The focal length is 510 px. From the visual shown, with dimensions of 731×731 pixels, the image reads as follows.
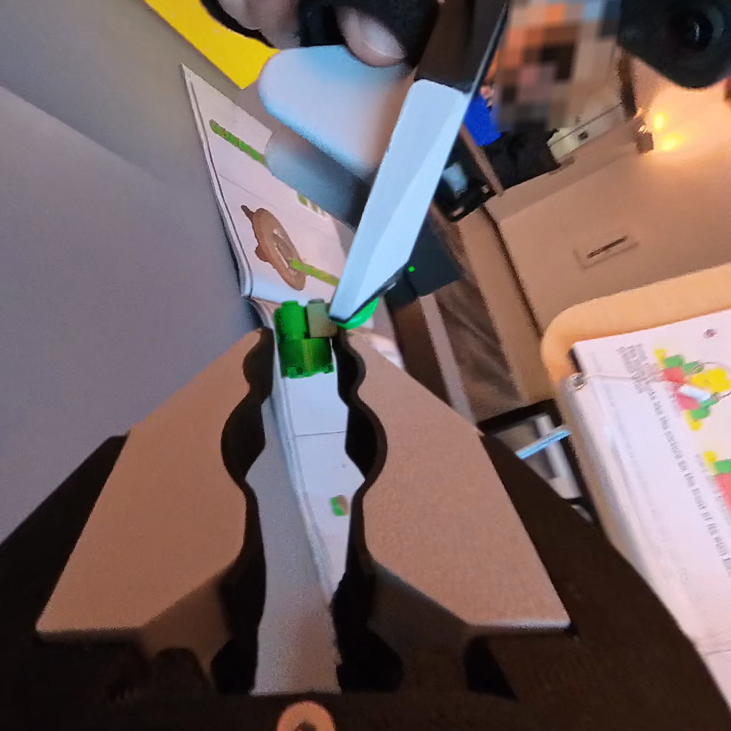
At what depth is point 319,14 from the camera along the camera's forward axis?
0.146m

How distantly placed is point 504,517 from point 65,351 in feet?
0.616

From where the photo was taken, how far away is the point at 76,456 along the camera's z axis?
0.603 ft

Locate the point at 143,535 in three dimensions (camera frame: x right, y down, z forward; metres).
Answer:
(-0.033, 0.025, 0.072)

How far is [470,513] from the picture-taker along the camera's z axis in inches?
3.17

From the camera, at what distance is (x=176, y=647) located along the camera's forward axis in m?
0.063

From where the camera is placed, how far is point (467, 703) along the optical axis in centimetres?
5.3

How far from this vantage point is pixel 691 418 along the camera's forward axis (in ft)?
1.373

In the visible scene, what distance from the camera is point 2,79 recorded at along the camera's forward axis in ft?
0.732

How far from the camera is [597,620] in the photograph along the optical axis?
0.219 ft

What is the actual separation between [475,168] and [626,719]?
8.681 feet

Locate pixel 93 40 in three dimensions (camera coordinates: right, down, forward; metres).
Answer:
(-0.162, -0.191, 0.292)

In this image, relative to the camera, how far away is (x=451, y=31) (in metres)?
0.136

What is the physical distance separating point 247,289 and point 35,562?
0.268m

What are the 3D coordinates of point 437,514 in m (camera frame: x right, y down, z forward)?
(0.011, 0.023, 0.080)
